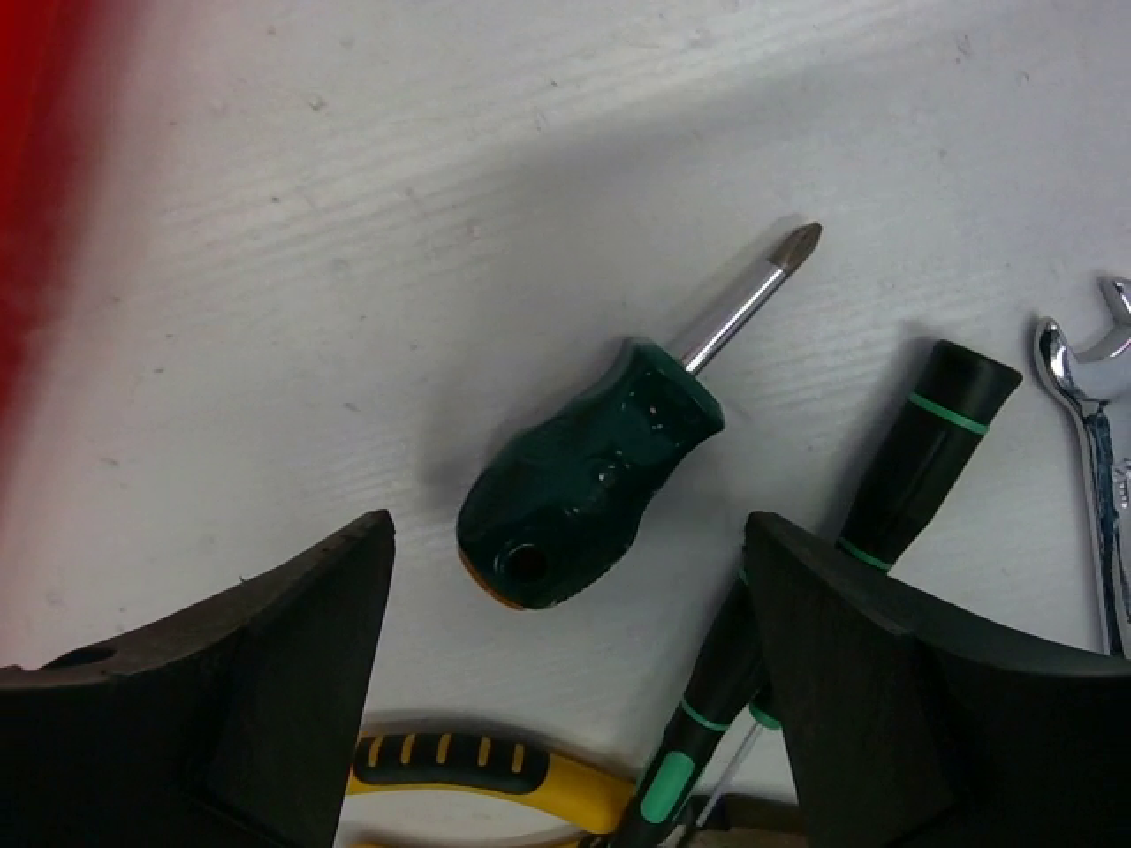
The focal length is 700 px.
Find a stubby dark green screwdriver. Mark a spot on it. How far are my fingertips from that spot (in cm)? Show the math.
Where the fingertips would meet: at (564, 538), depth ≈ 14.9 cm
Stubby dark green screwdriver: at (592, 469), depth ≈ 13.4 cm
Ahead = object depth - fingertip depth = 13.4 - 14.9 = -1.5 cm
Right of the fingertips ≈ 0.6 cm
Down from the fingertips ≈ -1.6 cm
Straight-line distance = sqrt(ahead^2 + right^2 + down^2) = sqrt((-1.5)^2 + 0.6^2 + (-1.6)^2) = 2.3 cm
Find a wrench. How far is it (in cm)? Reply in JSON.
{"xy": [1100, 405], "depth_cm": 15.2}
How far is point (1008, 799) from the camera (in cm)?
6.3
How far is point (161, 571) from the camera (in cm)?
17.6
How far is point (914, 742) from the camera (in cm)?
7.9
